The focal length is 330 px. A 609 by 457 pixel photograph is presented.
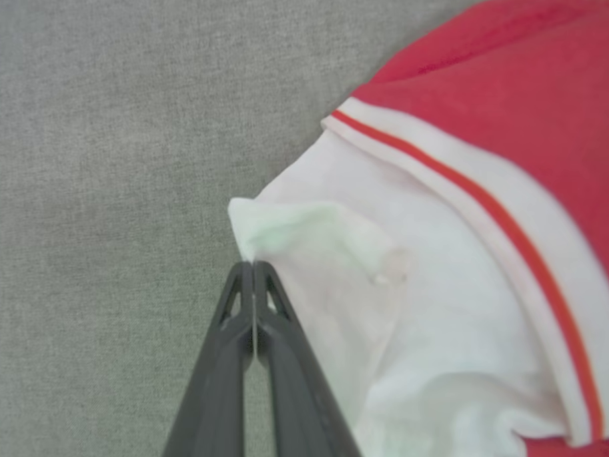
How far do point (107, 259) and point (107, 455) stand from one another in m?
0.10

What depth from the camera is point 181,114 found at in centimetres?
14.3

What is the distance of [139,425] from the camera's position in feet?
0.48

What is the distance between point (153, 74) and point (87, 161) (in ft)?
0.17

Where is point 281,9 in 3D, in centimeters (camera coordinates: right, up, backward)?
(-1.0, 9.8, -14.2)

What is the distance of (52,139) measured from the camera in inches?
5.75

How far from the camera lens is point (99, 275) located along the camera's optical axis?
0.14 m

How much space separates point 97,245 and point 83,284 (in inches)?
0.82

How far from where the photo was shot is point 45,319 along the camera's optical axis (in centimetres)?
14.8

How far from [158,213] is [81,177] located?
0.05 metres

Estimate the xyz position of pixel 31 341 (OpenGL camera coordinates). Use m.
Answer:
(-0.140, -0.059, -0.149)

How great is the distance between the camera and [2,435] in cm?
15.5

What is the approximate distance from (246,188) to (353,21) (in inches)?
3.34

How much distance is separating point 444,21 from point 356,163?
69 millimetres

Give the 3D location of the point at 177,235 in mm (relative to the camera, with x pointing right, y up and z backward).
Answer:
(-57, -3, -142)

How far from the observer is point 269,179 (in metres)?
0.14

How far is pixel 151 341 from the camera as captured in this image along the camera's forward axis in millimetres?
144

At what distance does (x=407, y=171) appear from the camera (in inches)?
5.27
